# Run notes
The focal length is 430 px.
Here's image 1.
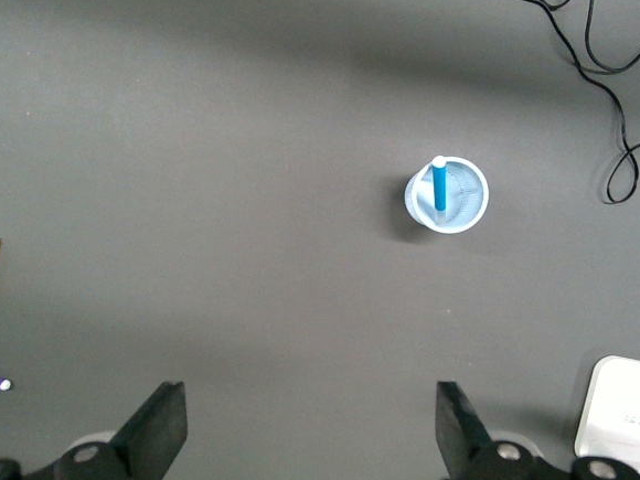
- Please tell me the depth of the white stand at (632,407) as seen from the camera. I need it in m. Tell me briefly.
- Approximately 0.591 meters.
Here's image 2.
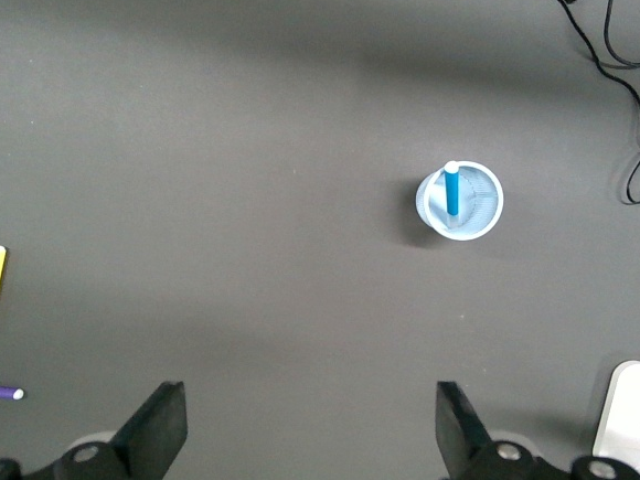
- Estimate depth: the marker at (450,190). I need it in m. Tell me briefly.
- Roughly 0.490 meters.
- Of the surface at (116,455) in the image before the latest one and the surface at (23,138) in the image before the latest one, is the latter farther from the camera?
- Yes
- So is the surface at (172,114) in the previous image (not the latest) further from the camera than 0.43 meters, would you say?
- Yes
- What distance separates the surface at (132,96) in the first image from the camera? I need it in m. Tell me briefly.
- Looks like 0.601 meters.
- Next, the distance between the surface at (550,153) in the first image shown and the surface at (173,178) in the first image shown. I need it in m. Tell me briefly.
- About 0.527 meters.
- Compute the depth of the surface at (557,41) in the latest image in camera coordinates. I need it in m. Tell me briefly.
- Estimated at 0.548 meters.
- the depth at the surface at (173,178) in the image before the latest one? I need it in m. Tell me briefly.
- Roughly 0.607 meters from the viewpoint.
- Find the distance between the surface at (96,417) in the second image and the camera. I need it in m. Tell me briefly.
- I'd estimate 0.639 meters.
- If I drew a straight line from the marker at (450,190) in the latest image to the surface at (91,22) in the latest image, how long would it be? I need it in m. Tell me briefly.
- Close to 0.527 meters.
